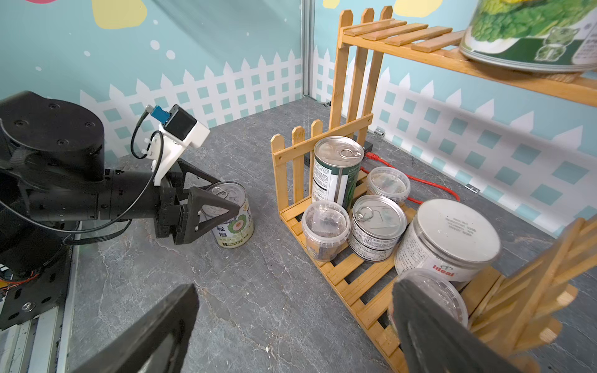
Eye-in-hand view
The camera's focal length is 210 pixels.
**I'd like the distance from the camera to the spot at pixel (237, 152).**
57.2 centimeters

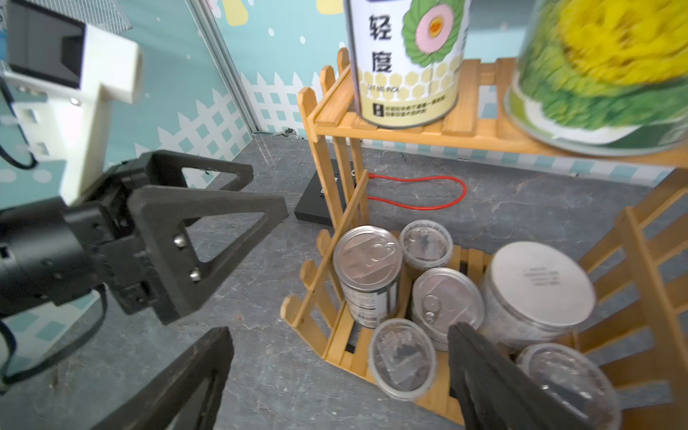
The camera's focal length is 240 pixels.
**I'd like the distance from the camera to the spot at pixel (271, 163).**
65.3 centimeters

